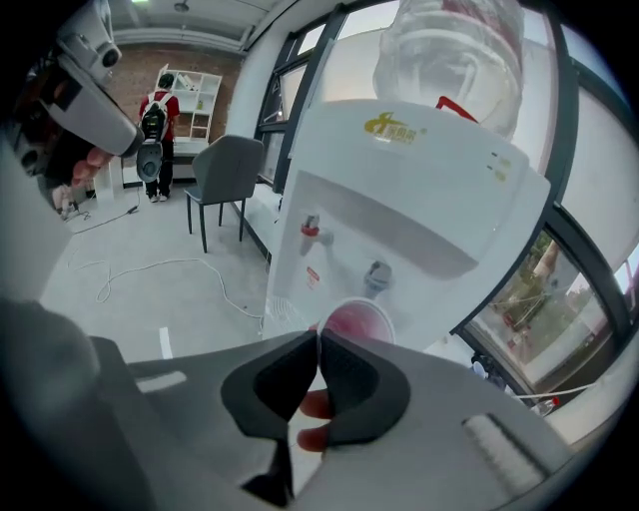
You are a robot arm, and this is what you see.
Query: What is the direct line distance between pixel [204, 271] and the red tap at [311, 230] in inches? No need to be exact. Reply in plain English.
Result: It comes to 40 inches.
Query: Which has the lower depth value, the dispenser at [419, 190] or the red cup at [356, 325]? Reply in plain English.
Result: The dispenser, by the look of it.
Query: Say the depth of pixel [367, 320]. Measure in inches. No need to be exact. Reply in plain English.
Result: It's 5 inches away.
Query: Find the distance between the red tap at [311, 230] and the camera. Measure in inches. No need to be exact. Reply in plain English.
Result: The depth is 8 inches.
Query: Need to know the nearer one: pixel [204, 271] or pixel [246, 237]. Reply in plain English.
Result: Pixel [204, 271] is closer to the camera.
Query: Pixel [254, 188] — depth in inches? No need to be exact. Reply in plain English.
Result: It's 38 inches away.
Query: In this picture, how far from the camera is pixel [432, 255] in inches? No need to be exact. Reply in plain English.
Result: Depth: 5 inches.
